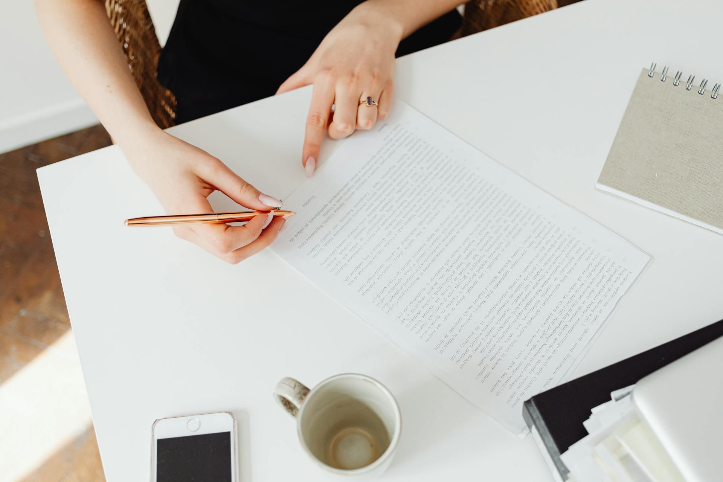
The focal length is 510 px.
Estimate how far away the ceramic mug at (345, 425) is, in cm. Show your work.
Edges: (275, 400), (396, 400)
Actual span ≈ 11.1 cm
Apparent span = 396 - 275 = 121 px
Depth = focal length * actual span / apparent span = 510 * 11.1 / 121 = 46.8 cm
